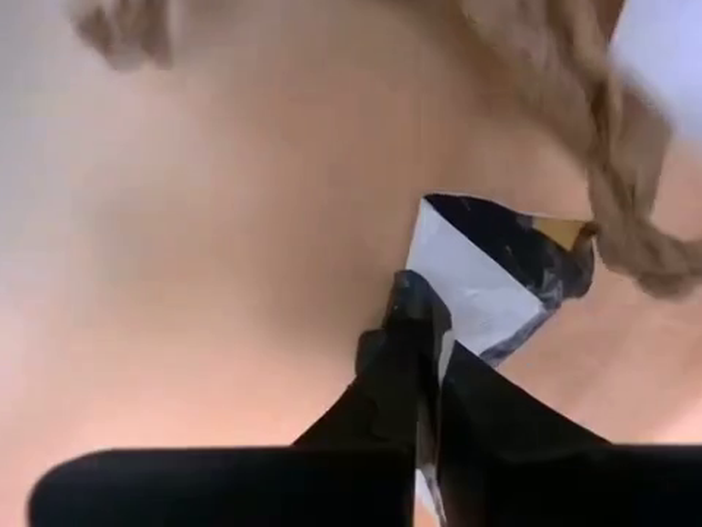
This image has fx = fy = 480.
<question>what is distance of the thin white scrap @ x=484, y=286 to the camera
I need it in centimetres.</question>
<answer>9.5 cm</answer>
<question>From the camera, how far is the point at x=670, y=87 in centimetres?</question>
<answer>8.5 cm</answer>
<question>Give the depth of the point at x=651, y=163 relative to the camera. I need it in centimetres.</question>
<answer>9.0 cm</answer>
<question>Report the depth value at the point at x=152, y=415. I need it in centimetres.</question>
<answer>10.2 cm</answer>
